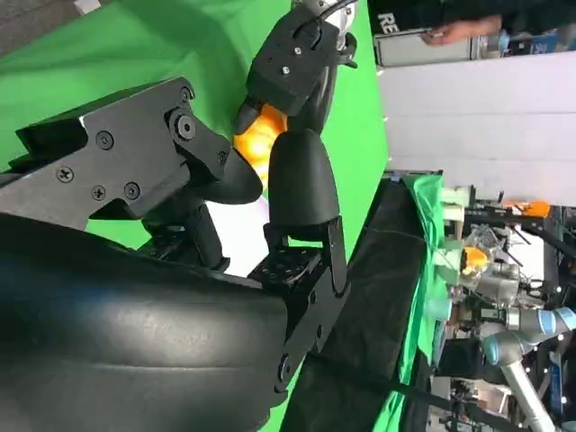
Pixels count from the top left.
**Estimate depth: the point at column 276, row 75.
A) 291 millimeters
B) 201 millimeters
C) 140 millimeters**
A)

